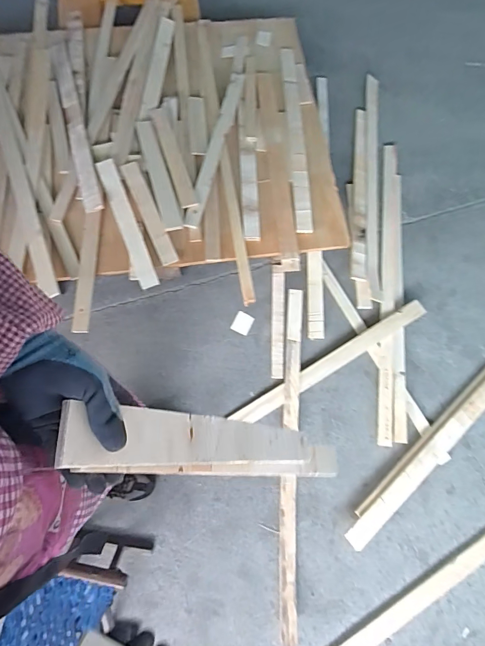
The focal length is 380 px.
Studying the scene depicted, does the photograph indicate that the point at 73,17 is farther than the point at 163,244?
Yes

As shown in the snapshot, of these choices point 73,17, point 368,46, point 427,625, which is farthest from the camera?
point 368,46

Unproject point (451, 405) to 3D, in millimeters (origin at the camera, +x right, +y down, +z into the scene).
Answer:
(650, 258, 1175)

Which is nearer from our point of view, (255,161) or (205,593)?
(205,593)

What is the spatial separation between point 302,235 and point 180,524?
0.919m

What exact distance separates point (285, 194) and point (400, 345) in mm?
606

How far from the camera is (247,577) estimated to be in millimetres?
1042

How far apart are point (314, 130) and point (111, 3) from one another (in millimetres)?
921

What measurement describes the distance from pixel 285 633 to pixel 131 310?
99.0 centimetres

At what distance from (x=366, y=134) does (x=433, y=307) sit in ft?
2.393

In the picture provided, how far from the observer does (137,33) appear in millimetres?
1301

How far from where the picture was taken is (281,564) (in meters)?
1.040

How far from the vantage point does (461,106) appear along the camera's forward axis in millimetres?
1542

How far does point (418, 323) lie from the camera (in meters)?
1.261

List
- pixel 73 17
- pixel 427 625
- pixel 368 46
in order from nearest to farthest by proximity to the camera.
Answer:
pixel 427 625 → pixel 73 17 → pixel 368 46

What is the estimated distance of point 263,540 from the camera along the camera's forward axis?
1.063 metres

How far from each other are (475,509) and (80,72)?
1.813 metres

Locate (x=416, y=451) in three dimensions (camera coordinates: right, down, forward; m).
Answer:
(0.514, 0.379, 1.117)

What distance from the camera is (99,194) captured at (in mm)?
1077

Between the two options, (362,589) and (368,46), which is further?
(368,46)

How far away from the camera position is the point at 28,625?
31.38 inches

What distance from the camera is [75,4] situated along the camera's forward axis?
1321mm

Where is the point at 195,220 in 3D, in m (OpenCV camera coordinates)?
(-0.141, -0.307, 1.131)
